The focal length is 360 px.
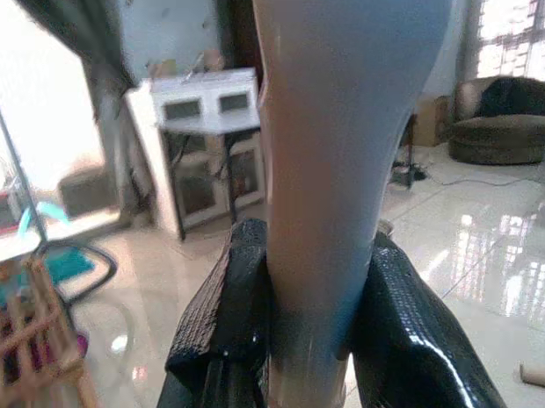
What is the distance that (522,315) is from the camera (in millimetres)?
1146

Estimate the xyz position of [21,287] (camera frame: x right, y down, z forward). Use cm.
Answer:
(-63.8, 21.3, 92.3)

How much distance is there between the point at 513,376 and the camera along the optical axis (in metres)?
0.94

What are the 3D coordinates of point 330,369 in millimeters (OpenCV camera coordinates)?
(13, 37, 81)

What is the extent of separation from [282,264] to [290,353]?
0.02m

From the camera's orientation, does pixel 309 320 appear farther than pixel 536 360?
No

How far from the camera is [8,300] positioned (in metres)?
0.89

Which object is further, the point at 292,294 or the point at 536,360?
the point at 536,360

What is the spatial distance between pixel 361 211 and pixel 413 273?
2.4cm

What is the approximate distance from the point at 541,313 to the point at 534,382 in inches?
12.35

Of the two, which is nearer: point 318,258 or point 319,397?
point 318,258

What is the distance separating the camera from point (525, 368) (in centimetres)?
94.8

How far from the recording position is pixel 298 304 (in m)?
0.07

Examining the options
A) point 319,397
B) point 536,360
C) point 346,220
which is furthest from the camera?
point 536,360

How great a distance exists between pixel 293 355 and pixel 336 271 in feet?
0.08

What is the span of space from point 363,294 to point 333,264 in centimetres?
1.2

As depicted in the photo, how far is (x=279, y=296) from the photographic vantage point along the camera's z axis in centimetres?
7.0

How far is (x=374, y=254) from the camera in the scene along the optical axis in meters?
0.07

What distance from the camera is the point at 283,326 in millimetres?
73

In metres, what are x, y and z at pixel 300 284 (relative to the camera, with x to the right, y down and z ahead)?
(0.005, 0.015, 0.066)

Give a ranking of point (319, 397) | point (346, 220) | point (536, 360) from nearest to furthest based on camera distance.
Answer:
point (346, 220) < point (319, 397) < point (536, 360)

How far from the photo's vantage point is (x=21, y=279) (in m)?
0.95
